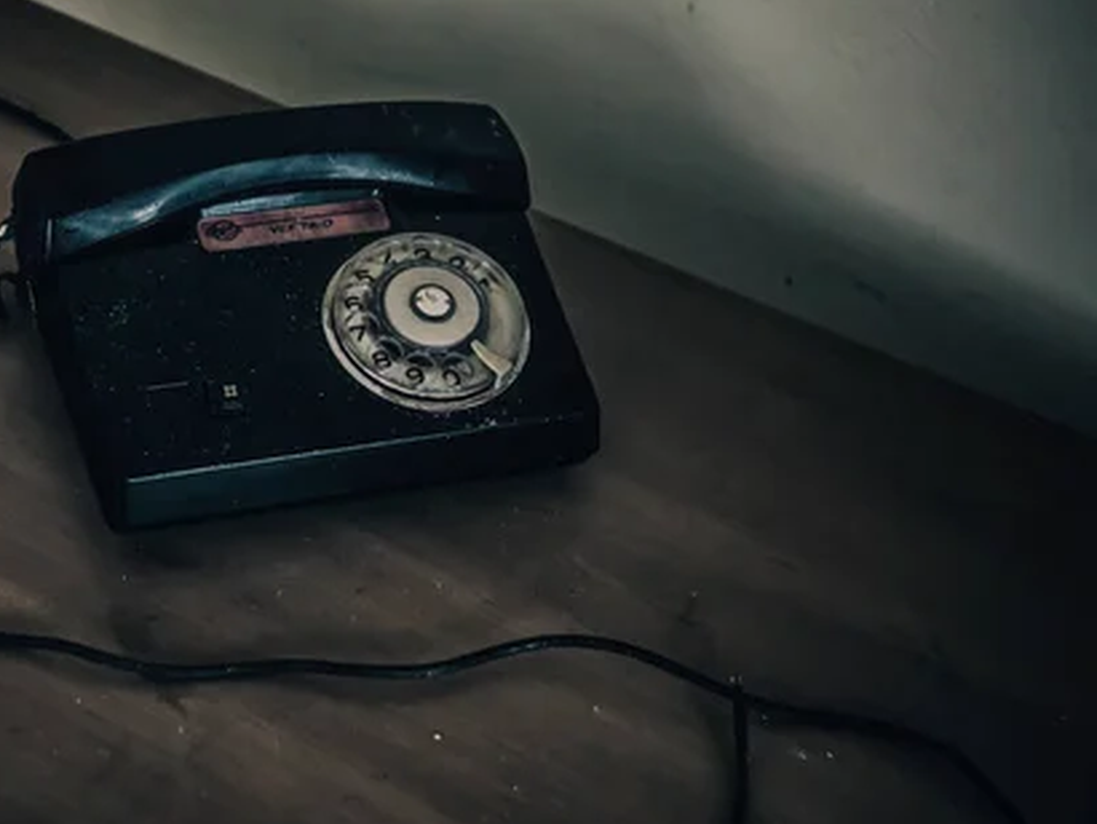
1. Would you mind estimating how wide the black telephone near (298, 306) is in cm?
22.3 cm
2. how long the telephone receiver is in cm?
21.3 cm
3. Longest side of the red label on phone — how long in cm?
8.1 cm
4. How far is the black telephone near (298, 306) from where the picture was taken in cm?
116.4 cm
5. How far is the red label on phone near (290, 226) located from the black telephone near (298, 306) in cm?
4.4 cm
